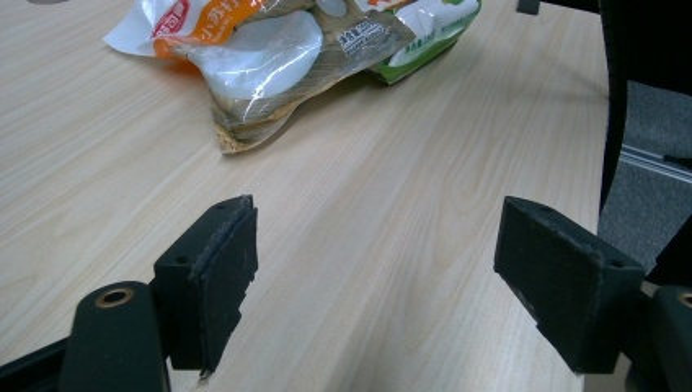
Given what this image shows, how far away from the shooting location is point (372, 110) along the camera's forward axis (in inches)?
9.93

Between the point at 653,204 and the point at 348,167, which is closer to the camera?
the point at 348,167

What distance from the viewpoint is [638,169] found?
1.127m

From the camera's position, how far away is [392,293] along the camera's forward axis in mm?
167

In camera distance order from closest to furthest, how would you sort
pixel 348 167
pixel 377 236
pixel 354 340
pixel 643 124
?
pixel 354 340
pixel 377 236
pixel 348 167
pixel 643 124

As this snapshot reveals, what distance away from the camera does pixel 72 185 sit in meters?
0.203

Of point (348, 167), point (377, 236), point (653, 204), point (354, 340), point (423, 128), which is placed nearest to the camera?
point (354, 340)

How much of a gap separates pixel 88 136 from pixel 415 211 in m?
0.214

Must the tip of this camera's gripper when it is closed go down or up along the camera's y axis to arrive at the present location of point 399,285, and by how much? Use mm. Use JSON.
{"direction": "down", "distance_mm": 35}

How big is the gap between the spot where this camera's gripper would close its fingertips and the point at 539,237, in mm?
47

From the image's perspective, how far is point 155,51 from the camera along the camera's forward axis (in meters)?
0.266

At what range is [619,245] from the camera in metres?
0.947

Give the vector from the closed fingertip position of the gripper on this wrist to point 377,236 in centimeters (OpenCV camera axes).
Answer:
(0.7, 1.3, 7.4)

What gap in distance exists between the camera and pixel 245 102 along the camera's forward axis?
21.5 cm

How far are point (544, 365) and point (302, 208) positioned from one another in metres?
0.135

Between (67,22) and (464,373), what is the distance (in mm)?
422

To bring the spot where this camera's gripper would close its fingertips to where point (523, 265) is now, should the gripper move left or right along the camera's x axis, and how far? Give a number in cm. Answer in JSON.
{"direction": "right", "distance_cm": 3.6}

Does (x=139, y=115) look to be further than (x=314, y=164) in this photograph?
Yes

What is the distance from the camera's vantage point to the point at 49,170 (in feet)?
0.688

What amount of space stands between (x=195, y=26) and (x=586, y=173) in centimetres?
30.2

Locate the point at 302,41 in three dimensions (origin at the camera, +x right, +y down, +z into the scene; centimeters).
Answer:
(-2.8, -9.9, 22.7)

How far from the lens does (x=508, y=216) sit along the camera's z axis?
9.7 cm

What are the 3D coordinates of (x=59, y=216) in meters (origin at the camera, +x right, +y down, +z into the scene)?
(-0.155, 0.011, 0.190)

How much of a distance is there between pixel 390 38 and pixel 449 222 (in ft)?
0.430

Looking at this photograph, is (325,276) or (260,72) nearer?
(325,276)

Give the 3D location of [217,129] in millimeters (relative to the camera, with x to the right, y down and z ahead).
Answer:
(-80, -41, 220)

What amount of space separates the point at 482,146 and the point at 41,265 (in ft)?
0.834
